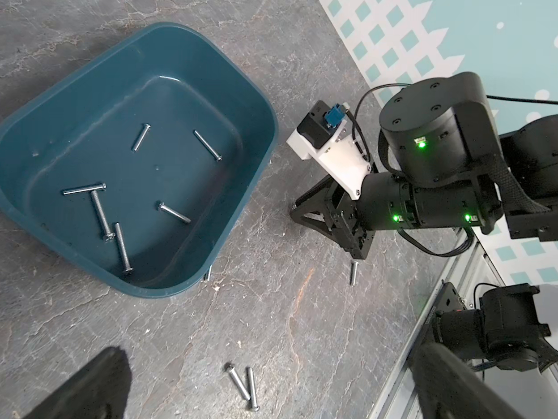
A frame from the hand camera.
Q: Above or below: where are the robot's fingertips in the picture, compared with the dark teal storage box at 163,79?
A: below
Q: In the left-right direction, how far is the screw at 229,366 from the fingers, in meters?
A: left: 0.035 m
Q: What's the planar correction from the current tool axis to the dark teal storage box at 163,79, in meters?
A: left: 0.119 m / up: 0.044 m
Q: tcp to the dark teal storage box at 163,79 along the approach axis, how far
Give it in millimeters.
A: 304 mm
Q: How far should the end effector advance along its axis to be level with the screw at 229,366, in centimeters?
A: 12.0 cm
